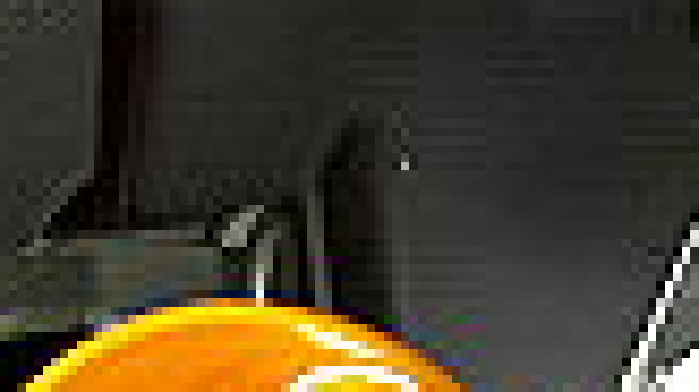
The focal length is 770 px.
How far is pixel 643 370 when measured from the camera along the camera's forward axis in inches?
16.05

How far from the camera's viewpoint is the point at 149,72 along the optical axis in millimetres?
612

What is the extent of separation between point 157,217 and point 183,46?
13.7 centimetres

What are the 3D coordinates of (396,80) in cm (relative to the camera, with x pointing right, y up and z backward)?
(2.9, 7.1, -46.8)

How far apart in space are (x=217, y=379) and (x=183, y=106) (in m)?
0.446

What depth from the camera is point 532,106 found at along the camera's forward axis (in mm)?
433

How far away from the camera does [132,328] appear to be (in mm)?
146

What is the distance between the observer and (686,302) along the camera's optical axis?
41.5 cm

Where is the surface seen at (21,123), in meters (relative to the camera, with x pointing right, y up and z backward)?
(-0.255, 0.057, -0.610)

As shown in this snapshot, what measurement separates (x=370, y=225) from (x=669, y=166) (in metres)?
0.166

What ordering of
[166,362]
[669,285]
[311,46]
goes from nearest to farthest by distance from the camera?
[166,362] < [669,285] < [311,46]

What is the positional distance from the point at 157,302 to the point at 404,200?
0.525 ft

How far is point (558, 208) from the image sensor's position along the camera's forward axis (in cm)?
41.6

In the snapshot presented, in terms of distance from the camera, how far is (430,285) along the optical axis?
0.434m

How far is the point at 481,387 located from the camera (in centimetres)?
41.4

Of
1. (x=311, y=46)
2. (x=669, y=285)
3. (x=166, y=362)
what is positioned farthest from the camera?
(x=311, y=46)

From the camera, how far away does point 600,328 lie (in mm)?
395

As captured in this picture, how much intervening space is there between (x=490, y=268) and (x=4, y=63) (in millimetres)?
438

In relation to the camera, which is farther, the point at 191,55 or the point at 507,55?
the point at 191,55

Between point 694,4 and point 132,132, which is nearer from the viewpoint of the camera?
point 694,4

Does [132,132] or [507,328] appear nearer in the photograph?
[507,328]

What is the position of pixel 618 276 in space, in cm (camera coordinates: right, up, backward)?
(13.9, -4.2, -39.6)

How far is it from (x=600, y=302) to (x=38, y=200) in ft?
1.349
